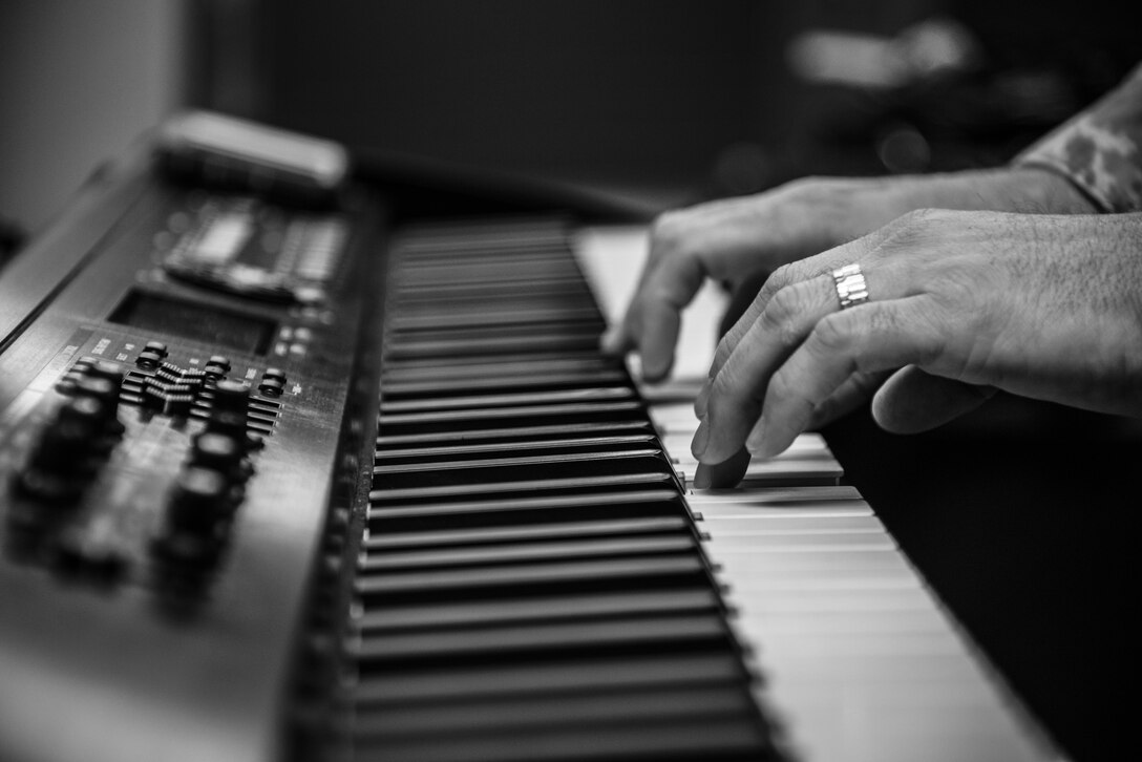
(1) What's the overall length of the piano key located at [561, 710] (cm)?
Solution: roughly 9.2 cm
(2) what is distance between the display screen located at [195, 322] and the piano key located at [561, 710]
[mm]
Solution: roughly 236 mm
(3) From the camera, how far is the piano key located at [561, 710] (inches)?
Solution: roughly 16.1 in
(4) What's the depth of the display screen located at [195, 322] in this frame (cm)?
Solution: roughly 58.5 cm
